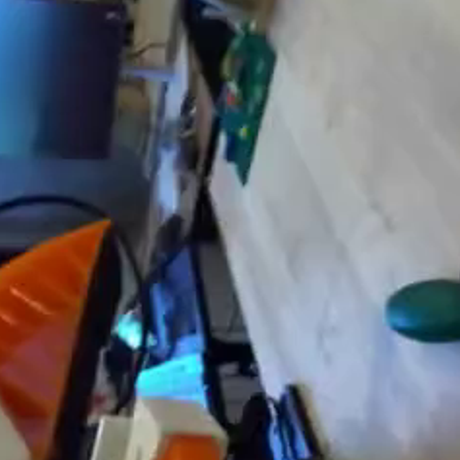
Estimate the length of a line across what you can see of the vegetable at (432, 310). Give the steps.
Real size ≈ 3.3 cm
Endpoints: (432, 280), (432, 342)
Size in pixels = 342 - 280 = 62 px
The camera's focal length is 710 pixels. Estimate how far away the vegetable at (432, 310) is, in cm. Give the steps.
Depth = focal length * real size / size in pixels = 710 * 3.3 / 62 = 37.8 cm
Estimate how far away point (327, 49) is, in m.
0.650
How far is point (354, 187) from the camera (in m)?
0.564
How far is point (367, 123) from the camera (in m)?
0.548
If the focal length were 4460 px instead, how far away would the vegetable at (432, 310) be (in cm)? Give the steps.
Depth = focal length * real size / size in pixels = 4460 * 3.3 / 62 = 237.4 cm
